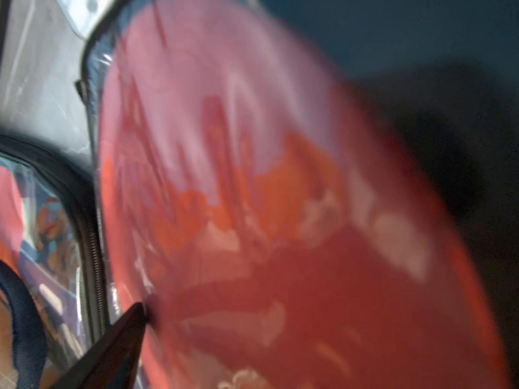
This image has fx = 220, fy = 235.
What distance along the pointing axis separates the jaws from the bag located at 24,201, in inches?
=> 3.7
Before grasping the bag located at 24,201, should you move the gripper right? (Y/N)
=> N
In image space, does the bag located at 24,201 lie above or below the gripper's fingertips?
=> above
